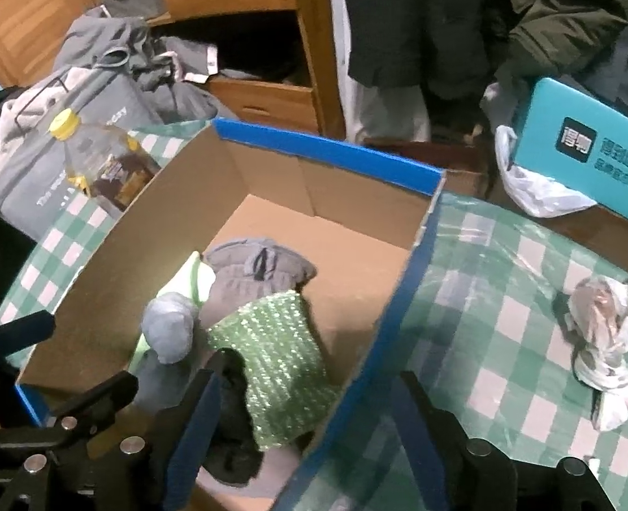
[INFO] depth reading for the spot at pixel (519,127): 40.5 cm
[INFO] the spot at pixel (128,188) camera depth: 31.7 cm
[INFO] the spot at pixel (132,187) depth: 32.2 cm
